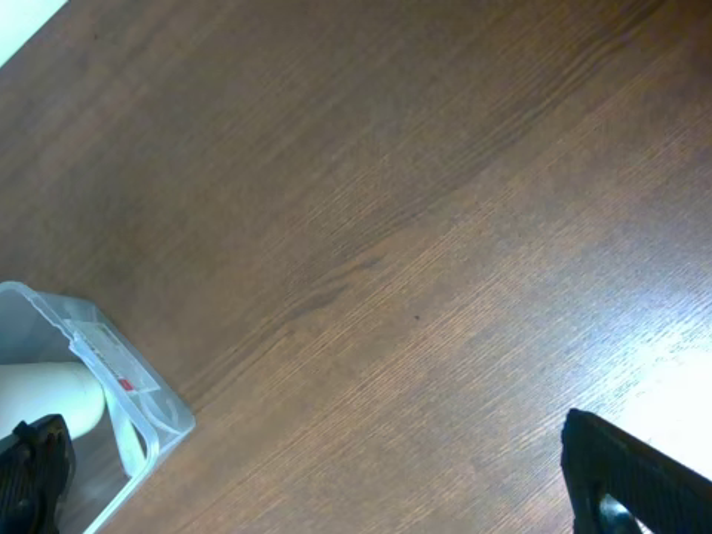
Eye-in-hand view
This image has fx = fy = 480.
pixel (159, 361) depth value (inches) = 17
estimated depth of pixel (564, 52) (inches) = 17
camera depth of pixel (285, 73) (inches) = 17
